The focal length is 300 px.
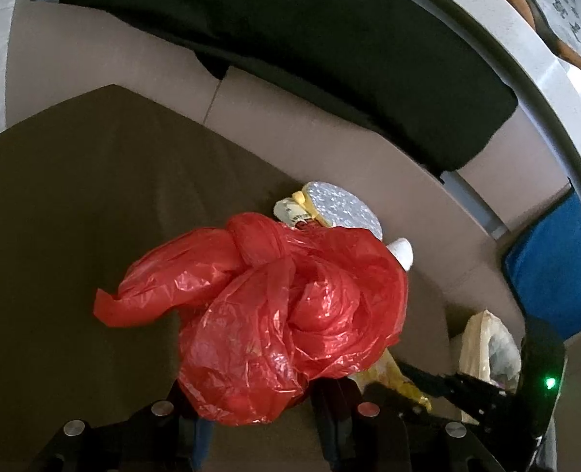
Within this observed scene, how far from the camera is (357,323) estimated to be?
0.279ft

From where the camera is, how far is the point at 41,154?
0.19m

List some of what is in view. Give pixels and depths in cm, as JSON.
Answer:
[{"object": "red bag", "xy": [277, 314], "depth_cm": 7.4}]

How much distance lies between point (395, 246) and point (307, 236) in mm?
261

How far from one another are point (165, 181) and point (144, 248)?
0.268 ft

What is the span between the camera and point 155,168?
259mm

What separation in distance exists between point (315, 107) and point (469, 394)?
1.080ft

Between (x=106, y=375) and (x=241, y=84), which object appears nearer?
(x=106, y=375)

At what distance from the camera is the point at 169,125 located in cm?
32.1

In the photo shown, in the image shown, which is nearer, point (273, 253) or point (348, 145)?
point (273, 253)

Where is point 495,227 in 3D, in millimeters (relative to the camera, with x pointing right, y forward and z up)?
(293, 352, 22)

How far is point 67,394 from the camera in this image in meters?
0.11

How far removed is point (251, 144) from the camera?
368 mm

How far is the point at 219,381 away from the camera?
2.68 inches

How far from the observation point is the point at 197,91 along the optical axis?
335 mm

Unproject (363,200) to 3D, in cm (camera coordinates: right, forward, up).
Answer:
(9.5, 38.2, 4.7)

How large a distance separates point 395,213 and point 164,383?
1.104ft

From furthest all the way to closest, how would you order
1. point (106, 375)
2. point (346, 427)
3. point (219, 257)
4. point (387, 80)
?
1. point (387, 80)
2. point (106, 375)
3. point (219, 257)
4. point (346, 427)
